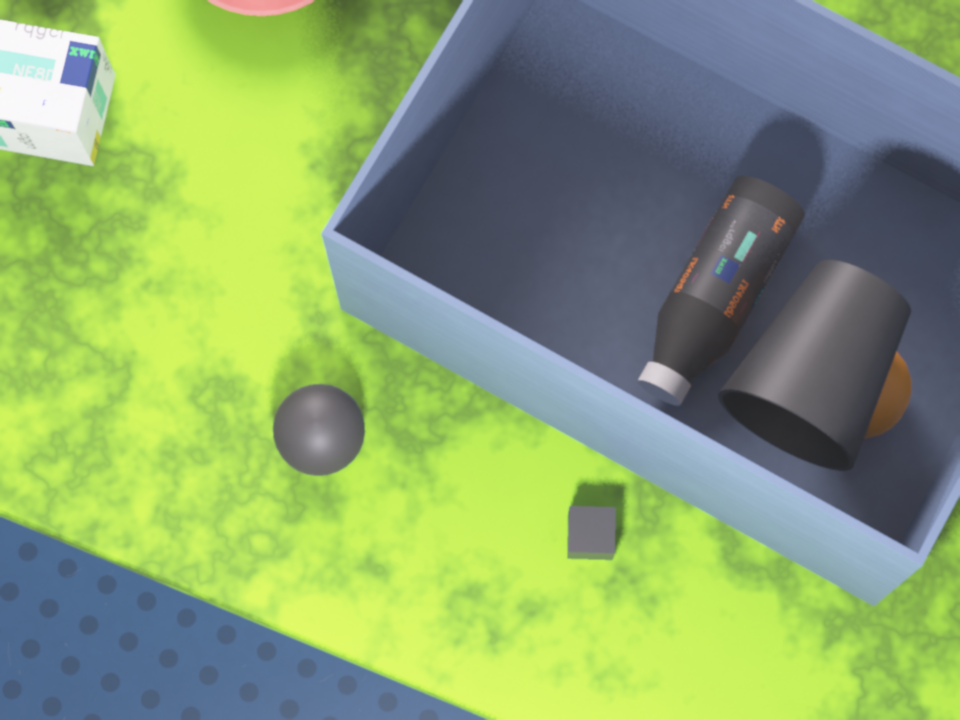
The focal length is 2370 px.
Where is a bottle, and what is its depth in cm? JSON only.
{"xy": [720, 285], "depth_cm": 144.4}
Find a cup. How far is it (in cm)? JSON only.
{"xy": [821, 366], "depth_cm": 134.1}
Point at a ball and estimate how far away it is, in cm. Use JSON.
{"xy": [318, 429], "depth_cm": 142.2}
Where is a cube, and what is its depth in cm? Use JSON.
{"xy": [591, 533], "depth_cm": 143.4}
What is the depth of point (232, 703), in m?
2.208
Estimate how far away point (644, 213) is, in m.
1.507
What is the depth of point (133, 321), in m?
1.496
